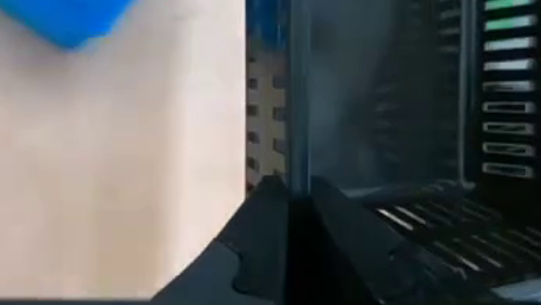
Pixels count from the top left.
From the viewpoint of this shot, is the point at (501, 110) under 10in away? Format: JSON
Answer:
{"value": true}
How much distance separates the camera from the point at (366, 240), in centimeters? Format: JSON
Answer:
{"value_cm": 7.7}
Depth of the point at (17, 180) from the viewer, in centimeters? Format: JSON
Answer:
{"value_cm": 27.5}
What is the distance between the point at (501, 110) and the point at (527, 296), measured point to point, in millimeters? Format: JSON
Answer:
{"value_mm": 77}
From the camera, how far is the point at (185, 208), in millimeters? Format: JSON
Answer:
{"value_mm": 320}
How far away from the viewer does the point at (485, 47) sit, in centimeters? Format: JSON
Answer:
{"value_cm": 18.5}
